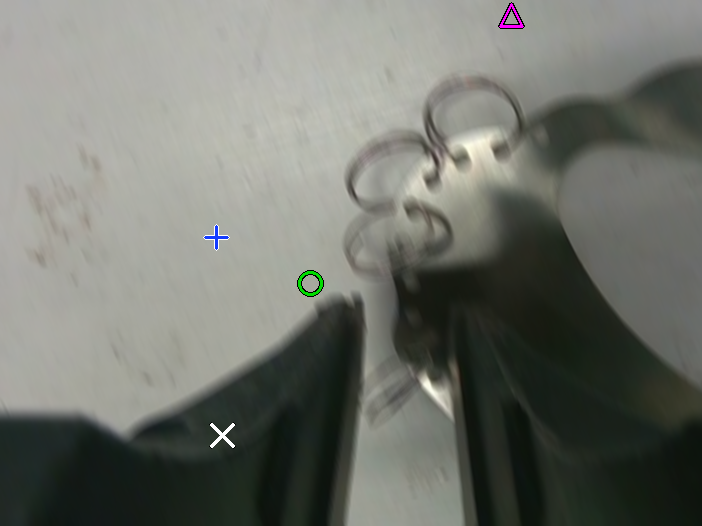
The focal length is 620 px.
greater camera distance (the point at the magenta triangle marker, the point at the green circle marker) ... The point at the green circle marker.
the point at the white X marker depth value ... 7 centimetres.
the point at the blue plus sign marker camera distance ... 18 centimetres.
